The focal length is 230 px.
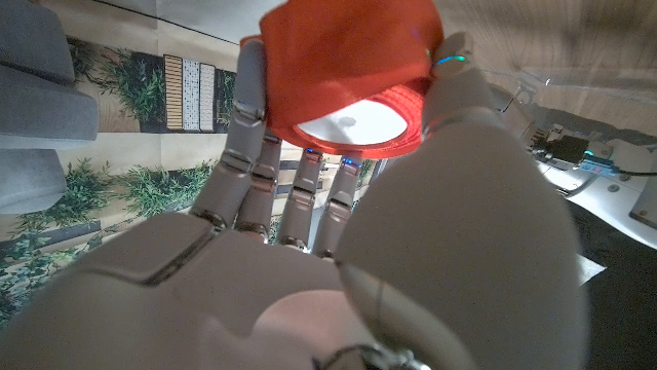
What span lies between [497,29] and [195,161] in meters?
0.580

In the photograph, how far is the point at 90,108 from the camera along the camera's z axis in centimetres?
35.8

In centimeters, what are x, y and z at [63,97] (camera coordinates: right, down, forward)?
(-38.4, -12.7, 33.5)

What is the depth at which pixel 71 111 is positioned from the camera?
1.131 feet

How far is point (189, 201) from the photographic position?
54.7cm

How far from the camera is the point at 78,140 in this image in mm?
362

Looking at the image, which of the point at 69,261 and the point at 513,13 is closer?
the point at 513,13

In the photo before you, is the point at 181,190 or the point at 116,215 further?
the point at 181,190

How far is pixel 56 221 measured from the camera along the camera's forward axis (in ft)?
1.260

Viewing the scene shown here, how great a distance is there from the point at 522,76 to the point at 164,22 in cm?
65.3

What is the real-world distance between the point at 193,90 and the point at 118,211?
10.34 inches

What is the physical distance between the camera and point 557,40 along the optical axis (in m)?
0.283

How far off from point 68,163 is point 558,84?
850 millimetres

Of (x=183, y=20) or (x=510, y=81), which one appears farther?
(x=510, y=81)

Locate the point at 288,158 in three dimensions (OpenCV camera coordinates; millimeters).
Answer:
(-112, -95, 730)

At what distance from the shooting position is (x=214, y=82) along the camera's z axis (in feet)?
1.548

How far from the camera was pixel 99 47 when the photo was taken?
13.47 inches

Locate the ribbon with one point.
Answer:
[348,62]
